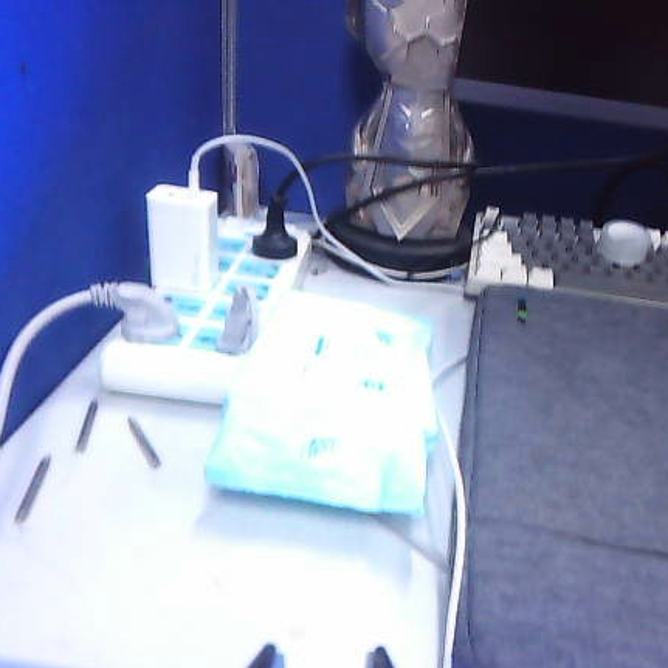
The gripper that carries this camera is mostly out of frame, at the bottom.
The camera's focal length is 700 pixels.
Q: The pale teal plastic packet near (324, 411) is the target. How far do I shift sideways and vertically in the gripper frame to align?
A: Left: 30 mm and down: 123 mm
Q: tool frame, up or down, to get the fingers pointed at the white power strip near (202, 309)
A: Down
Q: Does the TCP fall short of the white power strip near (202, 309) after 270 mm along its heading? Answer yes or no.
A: Yes
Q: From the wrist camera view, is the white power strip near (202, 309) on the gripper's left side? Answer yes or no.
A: Yes
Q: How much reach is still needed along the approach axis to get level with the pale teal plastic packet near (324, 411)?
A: 258 mm
